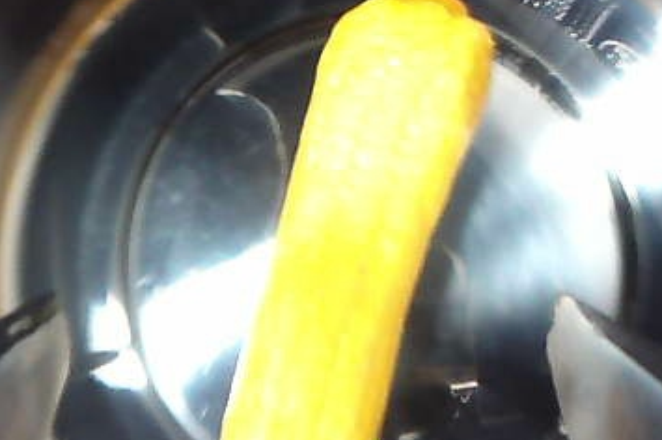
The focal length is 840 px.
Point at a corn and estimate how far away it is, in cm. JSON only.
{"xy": [403, 62], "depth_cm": 18.0}
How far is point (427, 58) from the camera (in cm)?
18.0
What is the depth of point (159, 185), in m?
0.237
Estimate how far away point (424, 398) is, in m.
0.221
